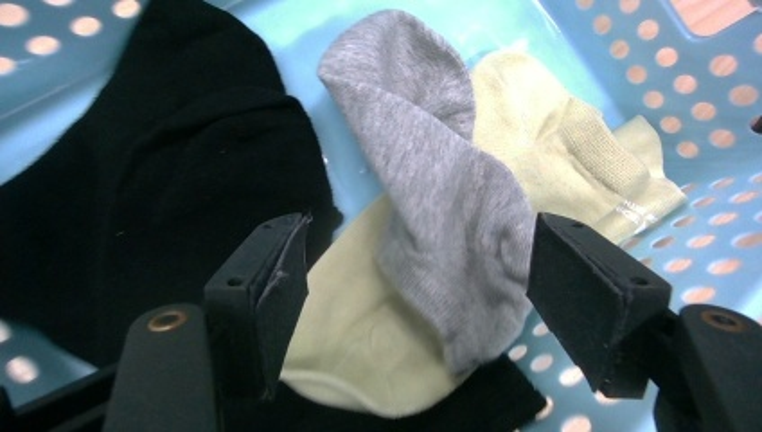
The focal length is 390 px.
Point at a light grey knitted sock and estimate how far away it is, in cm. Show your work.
Location: (455, 242)
Edge pixels: (356, 24), (506, 346)
Size in pixels = sqrt((506 - 356)**2 + (346 - 24)**2) = 355 px
Physical size ~ 12.6 cm
Distance from the camera = focal length * physical size / size in pixels = 390 * 12.6 / 355 = 13.8 cm
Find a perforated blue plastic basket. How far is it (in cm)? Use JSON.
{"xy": [620, 49], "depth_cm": 18.9}
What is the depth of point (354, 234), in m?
0.163
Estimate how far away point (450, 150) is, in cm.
14.1
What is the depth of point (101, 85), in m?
0.152
